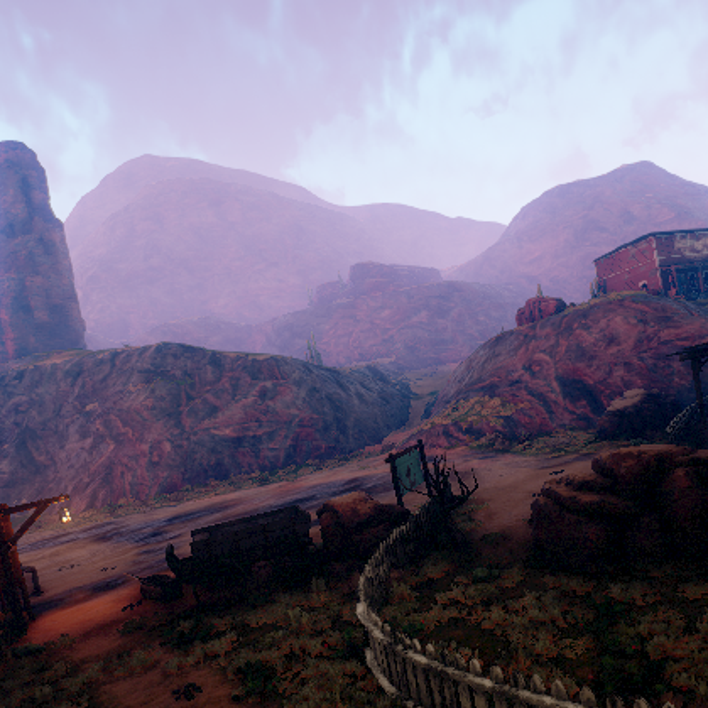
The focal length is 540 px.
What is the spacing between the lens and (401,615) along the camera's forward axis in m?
9.21

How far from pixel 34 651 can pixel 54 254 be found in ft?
229

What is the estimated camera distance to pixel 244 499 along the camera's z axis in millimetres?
30123

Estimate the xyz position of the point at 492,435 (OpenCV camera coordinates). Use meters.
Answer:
(8.19, 4.85, 30.69)

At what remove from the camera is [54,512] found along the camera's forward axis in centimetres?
3916

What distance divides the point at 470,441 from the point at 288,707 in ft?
85.9

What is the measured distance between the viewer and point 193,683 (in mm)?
8472

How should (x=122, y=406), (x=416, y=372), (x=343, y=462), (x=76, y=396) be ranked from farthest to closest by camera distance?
1. (x=416, y=372)
2. (x=76, y=396)
3. (x=122, y=406)
4. (x=343, y=462)

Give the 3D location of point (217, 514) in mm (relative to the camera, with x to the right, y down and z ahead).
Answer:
(-6578, 7965, 26514)

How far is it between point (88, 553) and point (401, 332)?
56865mm

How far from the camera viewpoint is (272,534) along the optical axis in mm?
12636

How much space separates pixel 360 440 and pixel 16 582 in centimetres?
3042

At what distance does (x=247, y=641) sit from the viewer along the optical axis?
9823mm

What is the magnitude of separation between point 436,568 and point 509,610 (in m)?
2.90

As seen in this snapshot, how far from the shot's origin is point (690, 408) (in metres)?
24.0

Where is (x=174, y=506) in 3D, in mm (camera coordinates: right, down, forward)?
(-10744, 9428, 33365)

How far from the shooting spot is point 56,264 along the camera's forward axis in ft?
236

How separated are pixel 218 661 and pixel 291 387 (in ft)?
122

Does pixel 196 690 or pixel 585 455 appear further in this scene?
pixel 585 455

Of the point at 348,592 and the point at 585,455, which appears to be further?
the point at 585,455

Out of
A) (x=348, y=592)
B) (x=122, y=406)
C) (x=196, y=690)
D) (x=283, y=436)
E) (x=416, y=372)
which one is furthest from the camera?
(x=416, y=372)

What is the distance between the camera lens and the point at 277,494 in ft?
96.6

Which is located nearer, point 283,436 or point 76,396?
point 283,436
